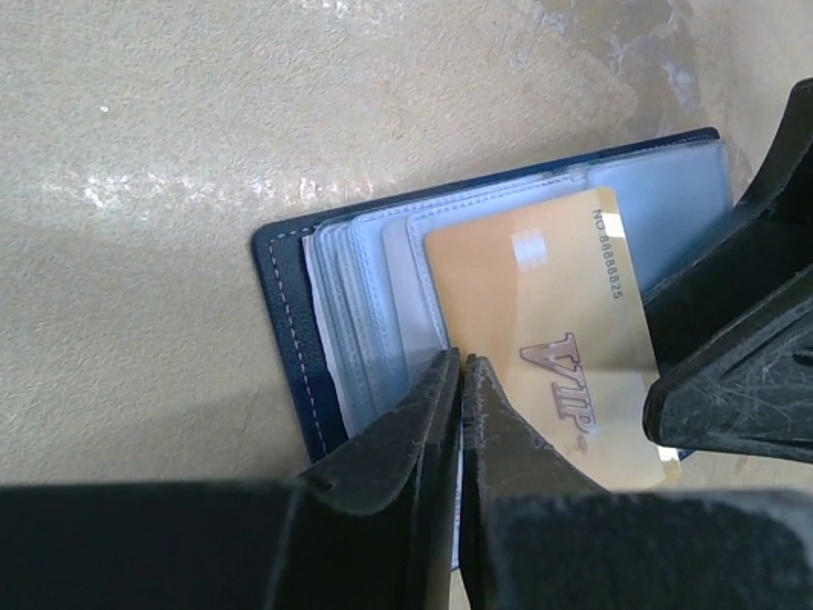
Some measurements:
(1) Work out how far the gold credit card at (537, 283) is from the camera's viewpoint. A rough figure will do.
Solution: About 0.16m
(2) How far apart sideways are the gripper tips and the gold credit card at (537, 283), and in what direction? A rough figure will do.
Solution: Right 0.02m
